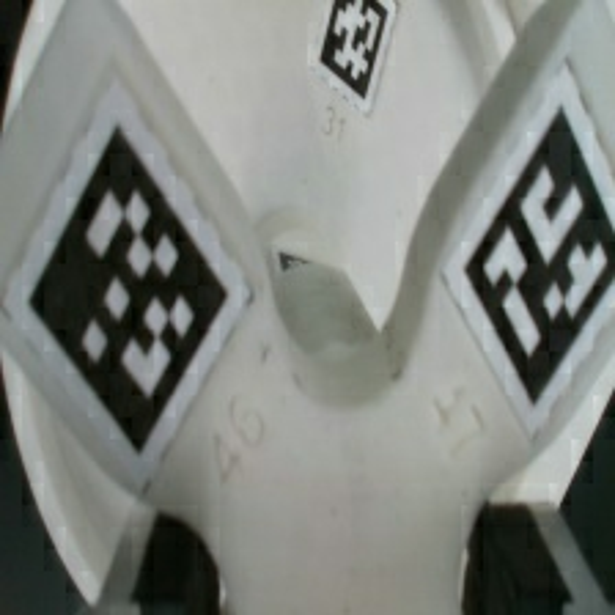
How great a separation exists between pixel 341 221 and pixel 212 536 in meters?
0.118

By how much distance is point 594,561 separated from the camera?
0.760ft

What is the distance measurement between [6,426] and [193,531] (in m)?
0.141

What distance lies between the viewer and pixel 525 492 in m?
0.186

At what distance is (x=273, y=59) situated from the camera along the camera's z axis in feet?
0.533

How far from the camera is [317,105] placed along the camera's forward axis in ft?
0.552

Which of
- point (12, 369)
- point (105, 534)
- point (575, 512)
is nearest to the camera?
point (12, 369)

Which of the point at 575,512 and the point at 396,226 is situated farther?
the point at 575,512

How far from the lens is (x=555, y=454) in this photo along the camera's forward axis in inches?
7.31

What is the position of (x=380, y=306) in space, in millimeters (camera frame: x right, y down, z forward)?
(29, 1, 185)

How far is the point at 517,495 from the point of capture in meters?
0.186

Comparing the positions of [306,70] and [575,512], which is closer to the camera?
[306,70]

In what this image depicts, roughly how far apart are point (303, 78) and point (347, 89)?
0.057 feet

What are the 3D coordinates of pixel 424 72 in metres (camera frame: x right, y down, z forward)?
(0.045, -0.051, 0.173)

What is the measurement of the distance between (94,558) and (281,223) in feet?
0.335

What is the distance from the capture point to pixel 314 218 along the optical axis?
0.574 ft

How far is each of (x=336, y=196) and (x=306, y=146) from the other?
0.017 metres

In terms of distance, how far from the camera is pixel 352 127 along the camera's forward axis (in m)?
0.172

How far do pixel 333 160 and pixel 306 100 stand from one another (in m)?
0.017

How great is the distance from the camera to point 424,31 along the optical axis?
170mm

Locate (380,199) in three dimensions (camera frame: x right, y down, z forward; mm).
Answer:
(28, -24, 178)

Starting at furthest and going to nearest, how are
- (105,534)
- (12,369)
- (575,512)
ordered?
1. (575,512)
2. (105,534)
3. (12,369)
